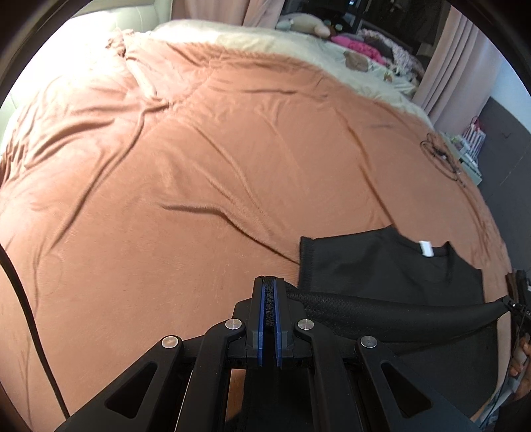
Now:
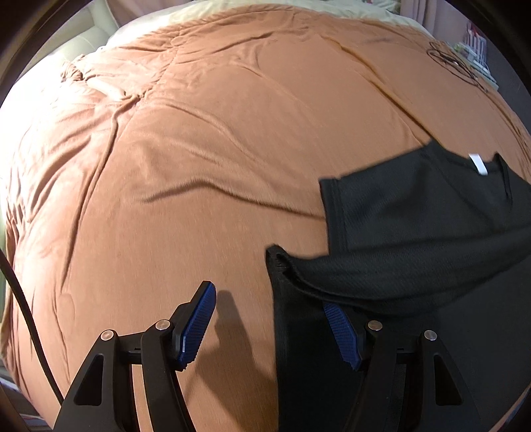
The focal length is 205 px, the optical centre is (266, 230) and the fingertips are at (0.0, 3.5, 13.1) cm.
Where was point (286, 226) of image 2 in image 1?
[271, 262]
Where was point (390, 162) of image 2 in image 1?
[352, 235]
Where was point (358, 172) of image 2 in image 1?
[327, 237]
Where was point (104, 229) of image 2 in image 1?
[117, 214]
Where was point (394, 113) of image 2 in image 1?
[369, 198]
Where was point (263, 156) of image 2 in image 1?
[265, 207]
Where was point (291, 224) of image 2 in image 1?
[275, 262]
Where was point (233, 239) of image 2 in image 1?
[231, 260]
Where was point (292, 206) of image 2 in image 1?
[278, 250]
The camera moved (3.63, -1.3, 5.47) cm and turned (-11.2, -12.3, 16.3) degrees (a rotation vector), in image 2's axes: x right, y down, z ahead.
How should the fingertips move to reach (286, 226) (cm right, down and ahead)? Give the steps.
Same point in image 1: (271, 262)
Lens distortion: small
Corrected for the turn = (271, 262) rotated by (11.2, 12.3, -16.3) degrees = (319, 213)
Shift in x = 319 - 286 = 33 px
Pixels from centre = 319 - 266 = 53 px
Depth = (focal length * move right - pixels from centre * move ahead) / shift = (205 * 3.63 - 53 * 5.47) / 33 = (744.15 - 289.91) / 33 = 454.24 / 33 = 13.8 cm
Right of the camera = (x - centre x) * depth / focal length = (286 - 266) * 13.8 / 205 = 1.3 cm
Down from the camera = (y - centre y) * depth / focal length = (226 - 230) * 13.8 / 205 = -0.3 cm
From the fingertips = (right, down, depth) - fingertips = (1.3, -0.3, 13.8) - (0.0, 3.5, 13.1) = (1.3, -3.8, 0.7) cm
Between the fingers? no
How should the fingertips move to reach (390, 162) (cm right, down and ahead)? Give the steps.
Same point in image 1: (352, 235)
Lens distortion: too large to triangulate
Depth ≈ 14.4 cm
Right of the camera ≈ 10.6 cm
Down from the camera ≈ -5.8 cm
From the fingertips = (right, down, depth) - fingertips = (10.6, -5.8, 14.4) - (0.0, 3.5, 13.1) = (10.6, -9.3, 1.3) cm
Between the fingers? no
